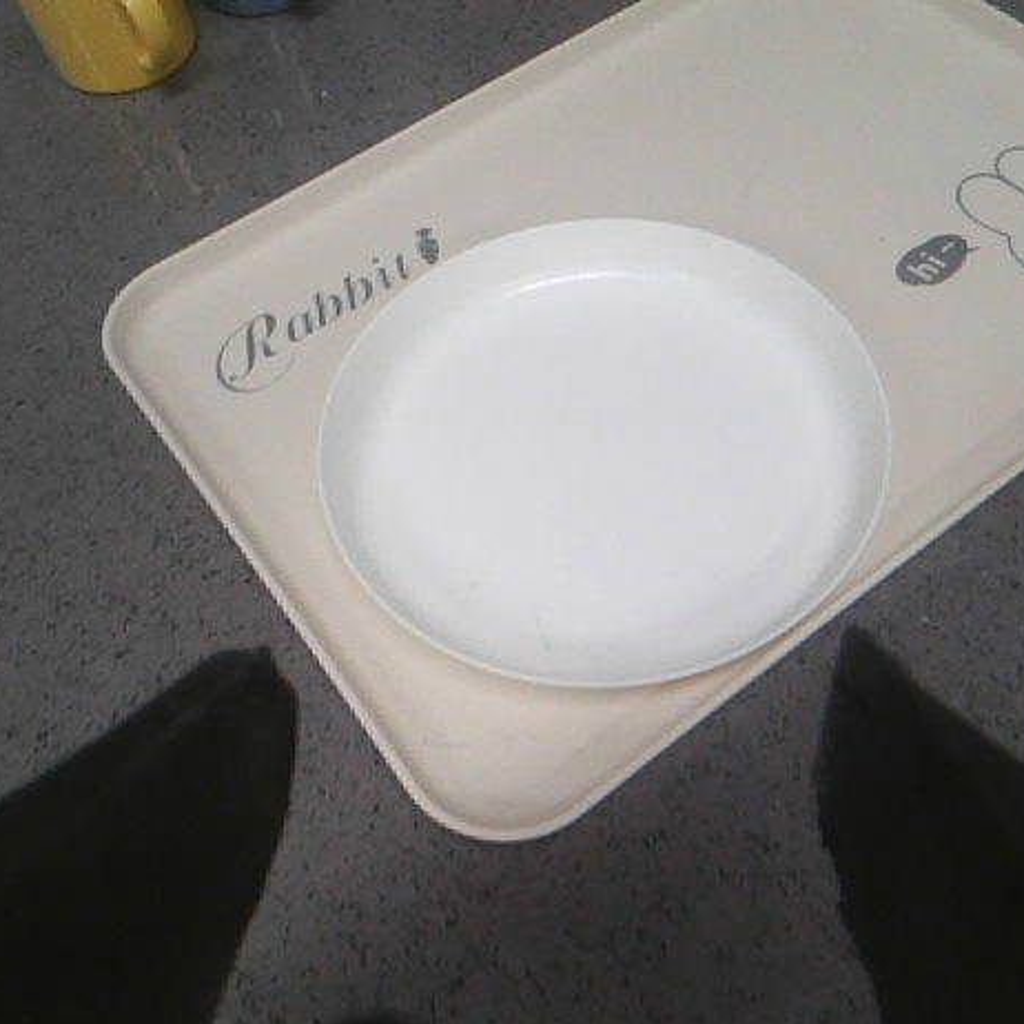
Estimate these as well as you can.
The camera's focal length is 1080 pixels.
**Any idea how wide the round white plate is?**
Around 18.1 cm

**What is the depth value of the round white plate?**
Around 36.8 cm

